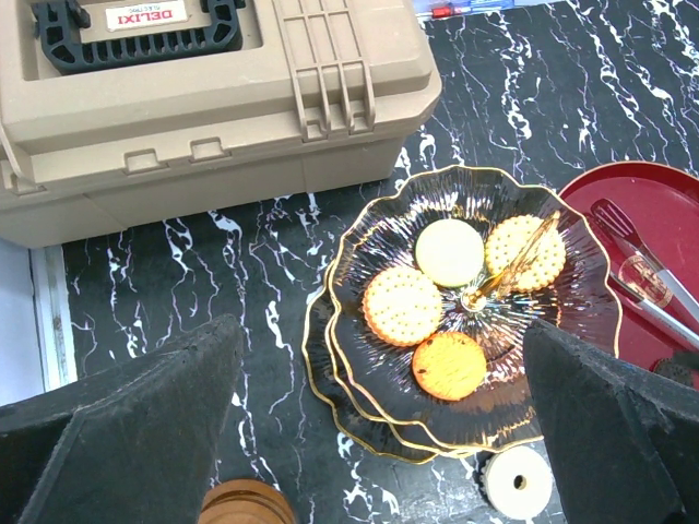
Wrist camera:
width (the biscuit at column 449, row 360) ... 4 cm
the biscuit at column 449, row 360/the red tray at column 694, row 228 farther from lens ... The red tray
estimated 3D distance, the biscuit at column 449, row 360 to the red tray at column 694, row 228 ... 49 cm
